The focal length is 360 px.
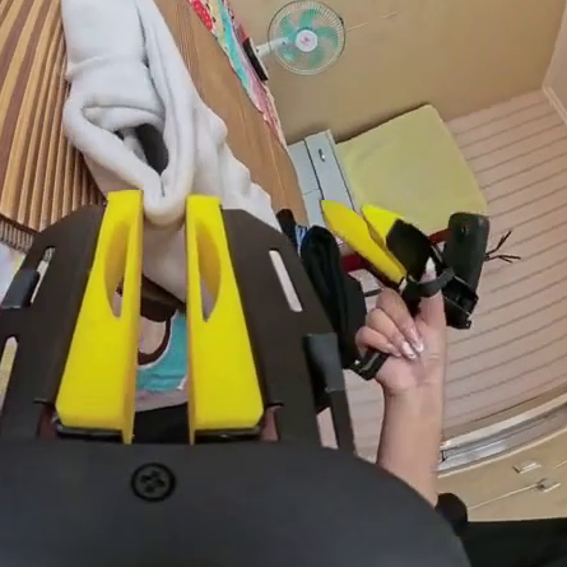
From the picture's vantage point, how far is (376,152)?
113.47 inches

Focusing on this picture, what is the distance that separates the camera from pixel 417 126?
2822mm

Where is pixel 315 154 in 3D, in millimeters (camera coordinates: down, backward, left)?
(-1011, -2834, -290)

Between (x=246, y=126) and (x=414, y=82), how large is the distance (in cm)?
220.9

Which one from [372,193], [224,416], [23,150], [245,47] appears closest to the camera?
[224,416]

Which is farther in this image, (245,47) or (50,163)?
(245,47)

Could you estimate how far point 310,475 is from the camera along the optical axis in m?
0.059

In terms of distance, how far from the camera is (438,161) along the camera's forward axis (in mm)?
2733

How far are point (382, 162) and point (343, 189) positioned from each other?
452mm

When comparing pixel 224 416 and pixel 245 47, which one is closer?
pixel 224 416

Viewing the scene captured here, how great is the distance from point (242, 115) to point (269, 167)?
211mm

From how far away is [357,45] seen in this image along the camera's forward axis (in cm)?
209.0

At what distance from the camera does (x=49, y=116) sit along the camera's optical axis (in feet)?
0.666

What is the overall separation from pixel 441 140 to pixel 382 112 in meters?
0.541

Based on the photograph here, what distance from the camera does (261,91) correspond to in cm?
159.2

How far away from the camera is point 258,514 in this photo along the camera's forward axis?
0.053 metres

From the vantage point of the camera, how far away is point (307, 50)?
165.4 centimetres

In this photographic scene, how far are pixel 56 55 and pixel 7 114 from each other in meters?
0.103

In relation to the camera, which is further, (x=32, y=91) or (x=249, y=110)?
(x=249, y=110)

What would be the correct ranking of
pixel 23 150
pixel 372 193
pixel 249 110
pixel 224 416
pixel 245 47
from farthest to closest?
pixel 372 193 > pixel 245 47 > pixel 249 110 > pixel 23 150 > pixel 224 416

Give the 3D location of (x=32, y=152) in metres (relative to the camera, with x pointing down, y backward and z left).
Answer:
(-0.082, -0.183, 0.160)

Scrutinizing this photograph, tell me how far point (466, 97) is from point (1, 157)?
3602 mm

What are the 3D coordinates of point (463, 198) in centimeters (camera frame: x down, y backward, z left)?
(-57.1, -264.8, -141.3)
